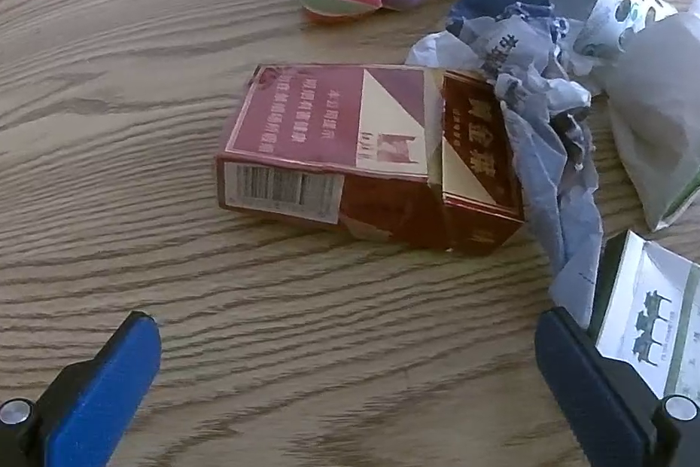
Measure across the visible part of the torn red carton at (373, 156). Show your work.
Physical span ~ 5.8 cm
Edge pixels: (364, 237), (384, 66)
Span in the image = sqrt((384 - 364)**2 + (237 - 66)**2) = 172 px
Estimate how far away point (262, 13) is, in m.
0.23
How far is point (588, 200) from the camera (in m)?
0.11
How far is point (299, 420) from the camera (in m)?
0.12
